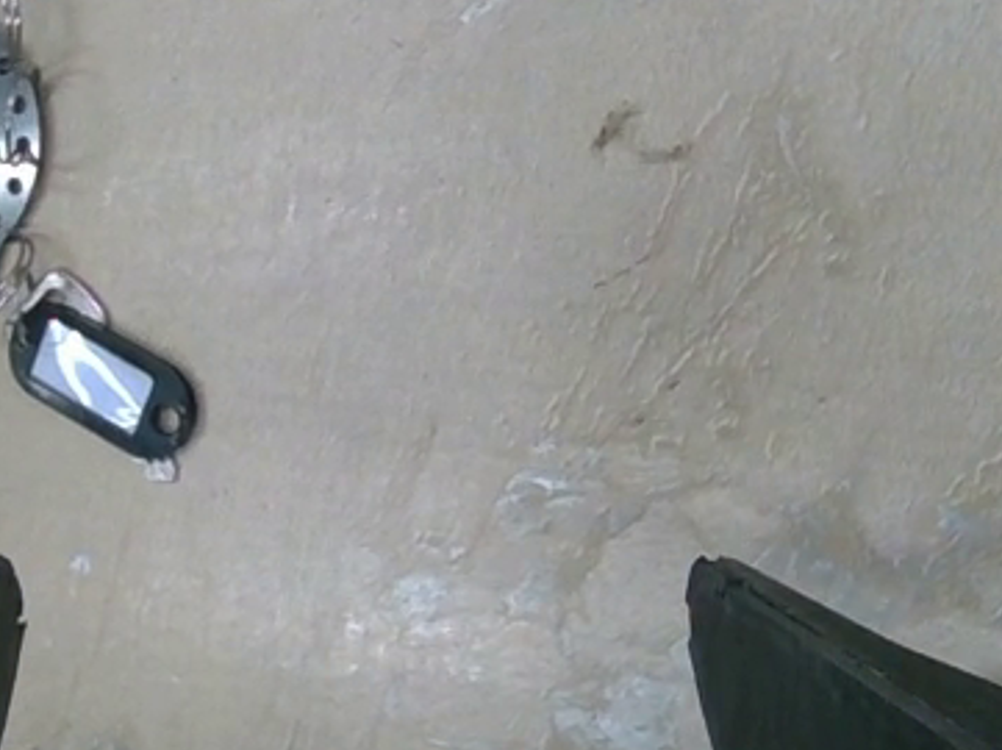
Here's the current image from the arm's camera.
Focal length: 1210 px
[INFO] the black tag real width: 0.8 inches
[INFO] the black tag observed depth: 10.4 inches
